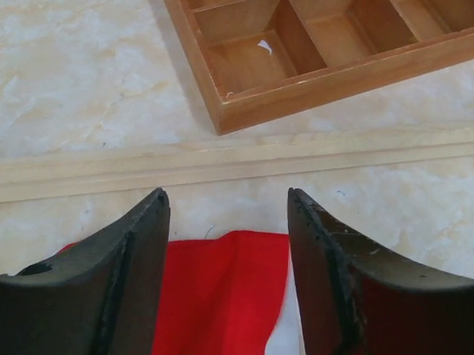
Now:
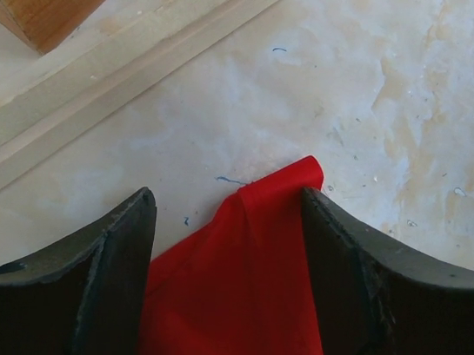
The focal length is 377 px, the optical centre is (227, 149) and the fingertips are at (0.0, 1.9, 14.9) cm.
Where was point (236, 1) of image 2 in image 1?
[324, 157]
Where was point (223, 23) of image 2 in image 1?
[313, 164]
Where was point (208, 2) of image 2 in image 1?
[310, 151]
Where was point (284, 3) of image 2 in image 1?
[357, 169]
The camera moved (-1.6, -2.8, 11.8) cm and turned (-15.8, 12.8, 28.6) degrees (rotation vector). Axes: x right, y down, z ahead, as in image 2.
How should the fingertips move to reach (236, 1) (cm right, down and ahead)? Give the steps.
Match in image 1: (324, 157)
Lens distortion: small
Corrected for the turn = (324, 157) rotated by (15.8, -12.8, -28.6) degrees = (209, 28)
Parallax in x = 209 - 236 = -27 px
Pixels from centre = 209 - 227 = -18 px
Depth = (focal length · move right - pixels from centre · move ahead) / parallax = (377 · (-1.6) - (-18) · 11.8) / (-27) = (-603.2 - (-212.4)) / (-27) = -390.8 / (-27) = 14.5 cm
Right of the camera = (x - centre x) · depth / focal length = (236 - 227) · 14.5 / 377 = 0.3 cm
Down from the camera = (y - centre y) · depth / focal length = (1 - 149) · 14.5 / 377 = -5.7 cm
From the fingertips = (right, down, depth) - fingertips = (0.3, -5.7, 14.5) - (0.0, 1.9, 14.9) = (0.3, -7.6, -0.4) cm
If I closed now, would that point be between the fingertips? no
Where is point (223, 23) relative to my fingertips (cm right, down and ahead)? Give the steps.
Match in image 1: (313, 164)
Lens distortion: small
Corrected for the turn = (313, 164) rotated by (15.8, -12.8, -28.6) degrees = (203, 40)
Parallax in x = 203 - 223 = -20 px
Pixels from centre = 203 - 227 = -24 px
Depth = (focal length · move right - pixels from centre · move ahead) / parallax = (377 · (-1.6) - (-24) · 11.8) / (-20) = (-603.2 - (-283.2)) / (-20) = -320 / (-20) = 16.0 cm
Right of the camera = (x - centre x) · depth / focal length = (223 - 227) · 16.0 / 377 = -0.2 cm
Down from the camera = (y - centre y) · depth / focal length = (23 - 149) · 16.0 / 377 = -5.3 cm
From the fingertips = (right, down, depth) - fingertips = (-0.2, -5.3, 16.0) - (0.0, 1.9, 14.9) = (-0.2, -7.2, 1.1) cm
If I closed now, would that point be between the fingertips? no
